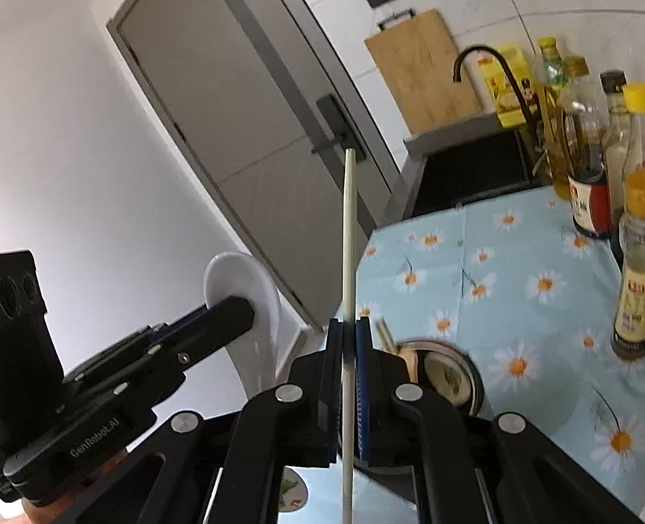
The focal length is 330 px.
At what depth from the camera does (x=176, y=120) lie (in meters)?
1.38

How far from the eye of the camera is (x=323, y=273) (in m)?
1.69

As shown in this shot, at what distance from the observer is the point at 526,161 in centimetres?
68.5

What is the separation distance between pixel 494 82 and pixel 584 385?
86.9 cm

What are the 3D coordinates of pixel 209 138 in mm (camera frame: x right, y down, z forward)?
(-524, -559, 1390)

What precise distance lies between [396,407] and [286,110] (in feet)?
4.17

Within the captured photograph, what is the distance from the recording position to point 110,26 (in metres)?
1.10

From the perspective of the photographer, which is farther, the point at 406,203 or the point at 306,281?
the point at 306,281

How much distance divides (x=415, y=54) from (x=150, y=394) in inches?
41.73

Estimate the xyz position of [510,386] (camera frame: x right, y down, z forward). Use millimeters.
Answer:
(204, 140, 305)

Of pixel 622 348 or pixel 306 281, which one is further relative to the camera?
pixel 306 281

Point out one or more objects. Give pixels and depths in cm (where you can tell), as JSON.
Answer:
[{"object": "pale chopstick", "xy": [348, 235]}, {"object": "spoon", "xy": [241, 275], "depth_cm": 14.7}]

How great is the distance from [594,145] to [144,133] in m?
1.69

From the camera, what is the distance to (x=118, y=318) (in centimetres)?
118.3

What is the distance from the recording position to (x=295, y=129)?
1.22 m

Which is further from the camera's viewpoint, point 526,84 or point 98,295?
point 98,295

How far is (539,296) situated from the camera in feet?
1.21

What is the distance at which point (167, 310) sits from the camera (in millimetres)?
1381
